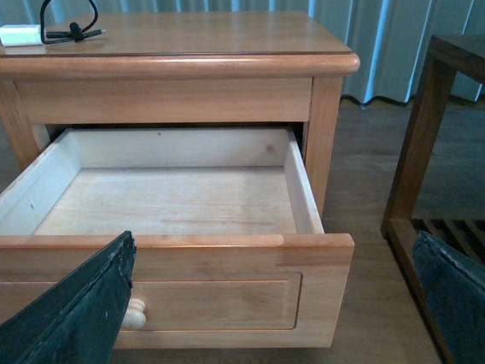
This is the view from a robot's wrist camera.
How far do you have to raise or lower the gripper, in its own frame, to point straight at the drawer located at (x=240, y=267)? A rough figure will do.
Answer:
14 cm down
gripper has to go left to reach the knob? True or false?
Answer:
true
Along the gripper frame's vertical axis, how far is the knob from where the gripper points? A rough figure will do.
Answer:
18 cm down
